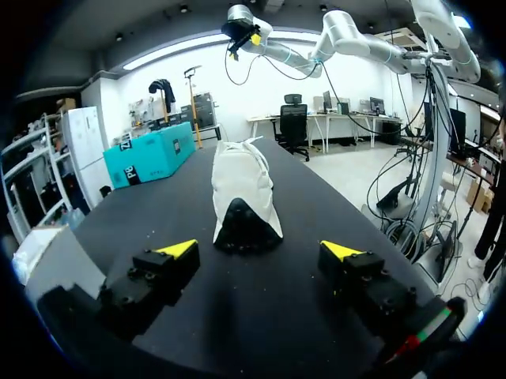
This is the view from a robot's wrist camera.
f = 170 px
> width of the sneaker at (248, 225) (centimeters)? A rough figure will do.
7 cm, roughly.
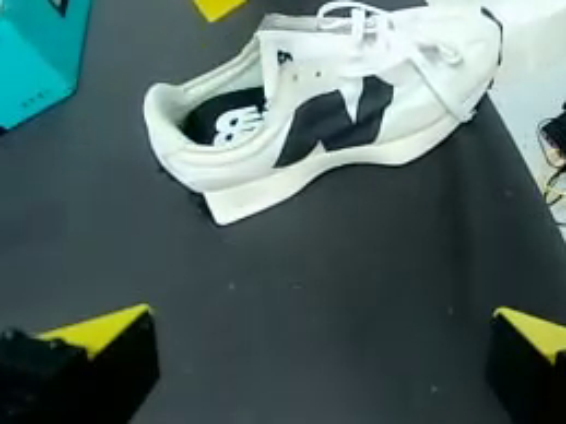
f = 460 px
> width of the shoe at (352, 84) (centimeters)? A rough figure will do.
12 cm, roughly.
